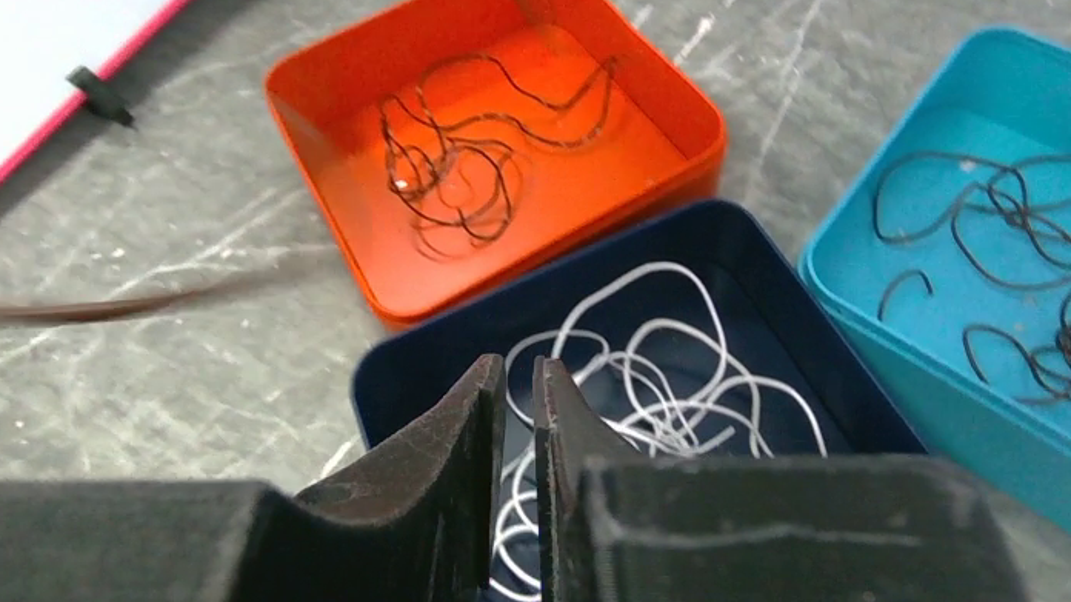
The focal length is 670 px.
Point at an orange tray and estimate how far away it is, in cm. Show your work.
Pixel: (583, 190)
Endpoints: (319, 204), (661, 52)
Apparent span = sqrt((661 - 319)^2 + (204 - 52)^2) = 374 px
Physical span ≈ 20.5 cm
Depth = focal length * physical span / apparent span = 670 * 20.5 / 374 = 36.7 cm
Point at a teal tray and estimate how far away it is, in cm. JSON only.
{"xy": [1024, 97], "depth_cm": 33.8}
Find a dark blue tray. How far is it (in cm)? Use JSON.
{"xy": [784, 339], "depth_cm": 30.2}
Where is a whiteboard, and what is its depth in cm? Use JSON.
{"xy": [17, 2], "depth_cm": 39.8}
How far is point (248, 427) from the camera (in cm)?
32.3
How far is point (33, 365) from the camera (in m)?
0.35
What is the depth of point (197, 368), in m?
0.34
